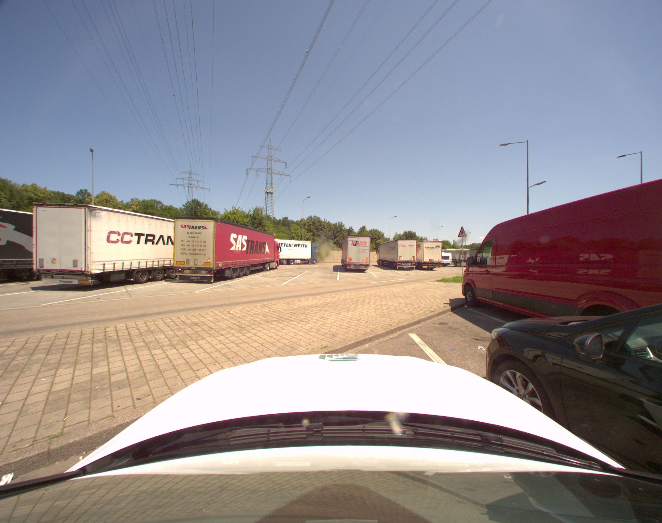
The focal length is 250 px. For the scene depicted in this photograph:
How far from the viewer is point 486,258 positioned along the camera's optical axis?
24.6 ft

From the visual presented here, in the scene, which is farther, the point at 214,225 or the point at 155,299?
the point at 214,225

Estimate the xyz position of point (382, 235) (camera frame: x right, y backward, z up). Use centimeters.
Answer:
(1373, -7318, 717)

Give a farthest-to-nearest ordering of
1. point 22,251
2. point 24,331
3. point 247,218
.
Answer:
point 247,218, point 22,251, point 24,331

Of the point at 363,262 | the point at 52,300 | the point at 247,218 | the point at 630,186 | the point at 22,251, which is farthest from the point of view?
the point at 247,218

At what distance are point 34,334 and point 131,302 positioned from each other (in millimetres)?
5118

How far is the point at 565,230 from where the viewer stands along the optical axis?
174 inches

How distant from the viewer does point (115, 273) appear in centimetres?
1294

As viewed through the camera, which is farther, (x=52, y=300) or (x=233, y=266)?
(x=233, y=266)

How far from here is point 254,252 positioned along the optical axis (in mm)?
21943

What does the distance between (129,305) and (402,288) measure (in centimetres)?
1091

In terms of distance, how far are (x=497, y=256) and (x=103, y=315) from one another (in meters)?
10.8

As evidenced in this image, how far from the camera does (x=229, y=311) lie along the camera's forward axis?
6.63 m

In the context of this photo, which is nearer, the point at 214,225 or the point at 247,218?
the point at 214,225

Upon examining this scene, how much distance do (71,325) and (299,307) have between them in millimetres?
5255

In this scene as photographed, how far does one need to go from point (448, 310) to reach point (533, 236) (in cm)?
296

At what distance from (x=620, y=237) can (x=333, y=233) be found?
56.5 m

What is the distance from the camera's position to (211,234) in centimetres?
1483

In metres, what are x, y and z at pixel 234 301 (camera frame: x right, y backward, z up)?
(-3.74, -9.17, -1.50)

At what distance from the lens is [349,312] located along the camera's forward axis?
6612 millimetres

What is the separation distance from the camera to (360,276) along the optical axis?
73.7 ft

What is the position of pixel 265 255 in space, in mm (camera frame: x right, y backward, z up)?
(-7150, -25195, 418)

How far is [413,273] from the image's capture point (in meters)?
26.9
